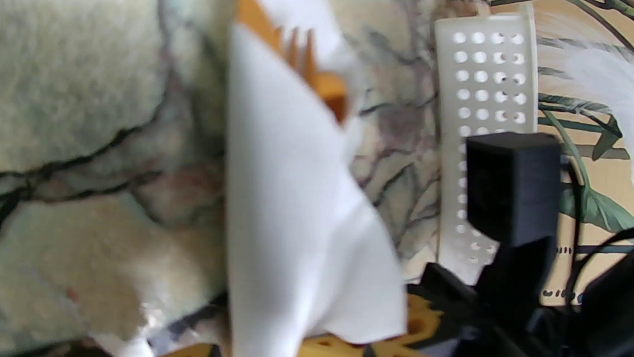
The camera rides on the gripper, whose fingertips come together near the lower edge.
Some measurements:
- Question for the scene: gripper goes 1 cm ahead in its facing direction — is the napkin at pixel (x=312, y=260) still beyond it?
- yes
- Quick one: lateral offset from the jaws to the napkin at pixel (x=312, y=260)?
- right 0.5 in
